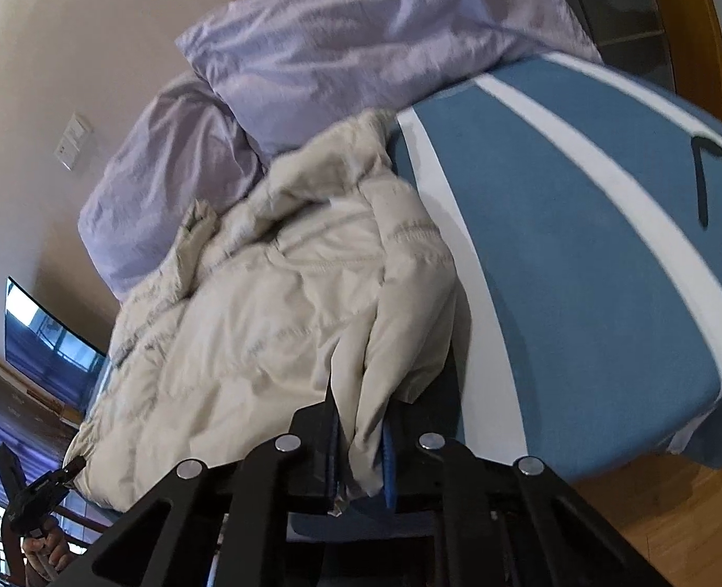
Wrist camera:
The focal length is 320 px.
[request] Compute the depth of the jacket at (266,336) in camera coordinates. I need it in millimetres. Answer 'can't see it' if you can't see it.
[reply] 187 mm
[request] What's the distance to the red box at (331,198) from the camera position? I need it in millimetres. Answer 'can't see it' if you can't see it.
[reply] can't see it
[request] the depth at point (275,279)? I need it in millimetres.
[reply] 222 mm
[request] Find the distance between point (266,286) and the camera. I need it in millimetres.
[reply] 222 mm
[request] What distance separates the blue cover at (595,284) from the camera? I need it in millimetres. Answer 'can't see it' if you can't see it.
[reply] 139 mm
